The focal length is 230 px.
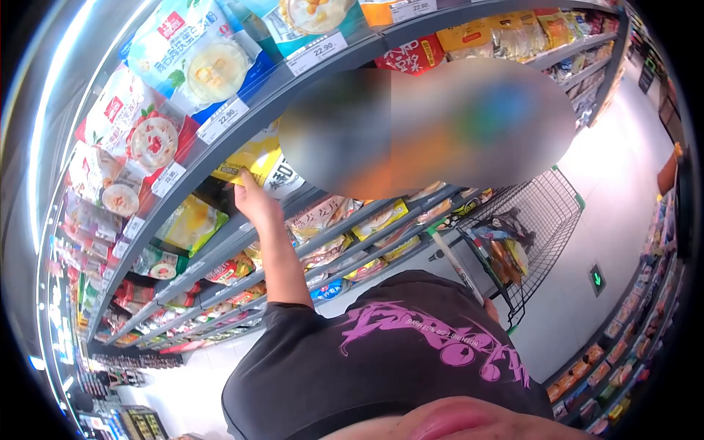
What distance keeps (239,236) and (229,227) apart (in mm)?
66

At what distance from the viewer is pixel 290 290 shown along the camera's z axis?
44.3 centimetres

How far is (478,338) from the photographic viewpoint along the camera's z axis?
0.257 m

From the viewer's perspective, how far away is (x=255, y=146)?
43.3 cm

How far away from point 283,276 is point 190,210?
0.391 m

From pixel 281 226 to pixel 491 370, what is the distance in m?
0.459

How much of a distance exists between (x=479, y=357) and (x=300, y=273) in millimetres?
384

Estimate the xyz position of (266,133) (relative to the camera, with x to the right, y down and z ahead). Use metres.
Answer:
(-0.162, -0.152, 0.430)

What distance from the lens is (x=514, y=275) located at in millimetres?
790

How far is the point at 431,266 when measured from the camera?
5.100 feet

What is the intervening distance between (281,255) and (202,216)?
1.191 feet

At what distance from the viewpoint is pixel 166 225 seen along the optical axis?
0.559 metres

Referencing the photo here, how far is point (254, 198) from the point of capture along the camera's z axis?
1.435 ft

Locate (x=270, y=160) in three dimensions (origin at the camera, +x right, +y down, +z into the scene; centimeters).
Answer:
(-15.7, -9.8, 45.2)

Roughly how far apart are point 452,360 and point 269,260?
375 mm

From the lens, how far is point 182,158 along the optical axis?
14.69 inches

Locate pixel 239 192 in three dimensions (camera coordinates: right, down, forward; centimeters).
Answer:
(-22.9, -3.1, 45.0)

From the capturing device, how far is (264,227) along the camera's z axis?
0.435 meters
